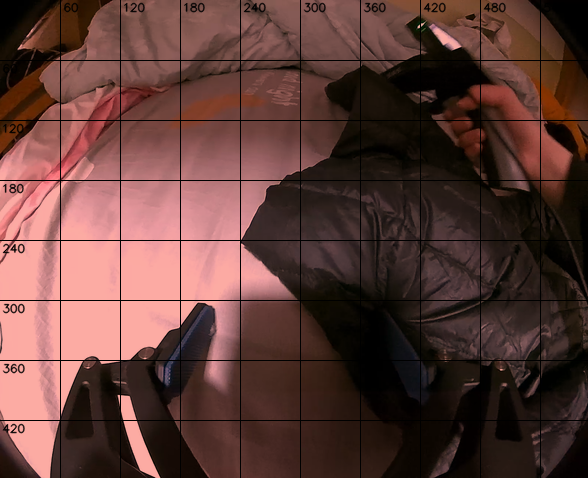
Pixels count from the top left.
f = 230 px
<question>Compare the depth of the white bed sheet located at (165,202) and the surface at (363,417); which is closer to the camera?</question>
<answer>the surface at (363,417)</answer>
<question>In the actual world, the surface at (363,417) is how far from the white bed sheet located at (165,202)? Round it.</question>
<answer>roughly 18 centimetres</answer>
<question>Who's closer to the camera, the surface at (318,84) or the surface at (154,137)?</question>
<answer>the surface at (154,137)</answer>
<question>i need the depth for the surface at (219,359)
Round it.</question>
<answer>roughly 9 centimetres</answer>
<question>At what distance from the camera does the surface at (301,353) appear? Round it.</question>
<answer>roughly 10 centimetres</answer>
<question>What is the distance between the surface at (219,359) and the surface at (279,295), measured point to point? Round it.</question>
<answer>roughly 4 centimetres</answer>
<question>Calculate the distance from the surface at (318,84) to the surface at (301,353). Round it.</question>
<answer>roughly 42 centimetres</answer>
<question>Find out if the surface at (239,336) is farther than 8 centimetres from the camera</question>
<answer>yes</answer>
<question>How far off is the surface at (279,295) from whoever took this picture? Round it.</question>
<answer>roughly 11 centimetres</answer>
